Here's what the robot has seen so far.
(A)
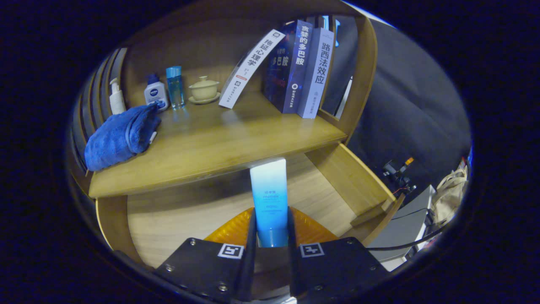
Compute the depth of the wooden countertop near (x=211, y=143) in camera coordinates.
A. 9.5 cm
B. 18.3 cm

B

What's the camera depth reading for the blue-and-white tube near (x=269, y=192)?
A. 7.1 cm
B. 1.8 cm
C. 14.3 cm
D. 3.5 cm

C

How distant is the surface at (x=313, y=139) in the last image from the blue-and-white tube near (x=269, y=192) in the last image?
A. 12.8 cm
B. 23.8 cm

A

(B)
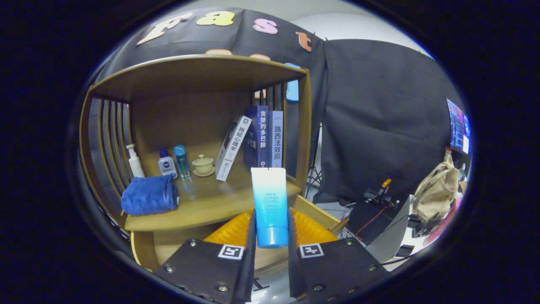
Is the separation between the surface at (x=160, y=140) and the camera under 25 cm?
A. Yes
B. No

B

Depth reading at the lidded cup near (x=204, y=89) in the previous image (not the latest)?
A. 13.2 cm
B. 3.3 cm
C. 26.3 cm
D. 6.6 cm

C

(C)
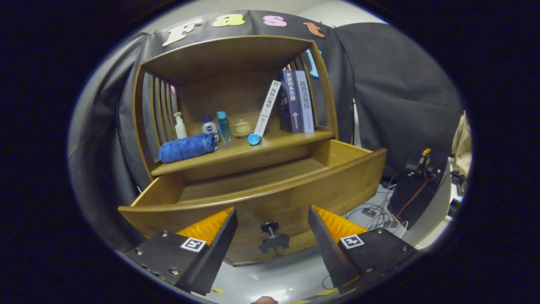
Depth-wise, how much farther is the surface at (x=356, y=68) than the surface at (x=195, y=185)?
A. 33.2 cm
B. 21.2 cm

A

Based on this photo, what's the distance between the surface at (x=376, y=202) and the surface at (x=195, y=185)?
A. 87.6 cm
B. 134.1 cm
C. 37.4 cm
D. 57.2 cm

B

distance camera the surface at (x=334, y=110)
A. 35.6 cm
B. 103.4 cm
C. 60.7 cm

A

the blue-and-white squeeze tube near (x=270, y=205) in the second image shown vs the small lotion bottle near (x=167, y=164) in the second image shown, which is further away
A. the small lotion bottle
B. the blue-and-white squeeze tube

A

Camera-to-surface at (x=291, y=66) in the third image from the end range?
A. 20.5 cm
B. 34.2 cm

A

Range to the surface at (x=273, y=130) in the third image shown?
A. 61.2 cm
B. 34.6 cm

A

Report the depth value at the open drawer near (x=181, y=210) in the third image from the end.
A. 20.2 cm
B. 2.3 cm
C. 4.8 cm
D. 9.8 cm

A

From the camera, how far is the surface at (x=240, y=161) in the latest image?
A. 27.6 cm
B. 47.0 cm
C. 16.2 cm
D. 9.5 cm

B

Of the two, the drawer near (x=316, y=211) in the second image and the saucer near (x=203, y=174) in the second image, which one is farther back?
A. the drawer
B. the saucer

B

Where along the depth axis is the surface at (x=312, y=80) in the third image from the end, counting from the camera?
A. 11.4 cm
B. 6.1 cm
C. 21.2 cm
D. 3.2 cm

C

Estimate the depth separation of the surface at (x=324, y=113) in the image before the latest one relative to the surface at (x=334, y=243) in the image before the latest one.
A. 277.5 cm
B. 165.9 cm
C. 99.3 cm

C

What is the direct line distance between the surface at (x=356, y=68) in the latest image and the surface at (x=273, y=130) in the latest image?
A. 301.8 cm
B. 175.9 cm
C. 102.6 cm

C

